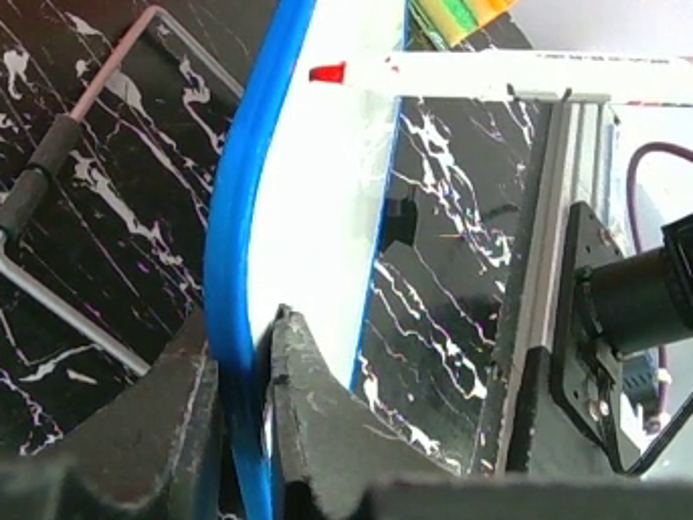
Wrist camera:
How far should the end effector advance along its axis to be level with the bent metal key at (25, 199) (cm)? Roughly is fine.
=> 10
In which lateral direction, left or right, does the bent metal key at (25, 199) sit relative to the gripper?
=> left
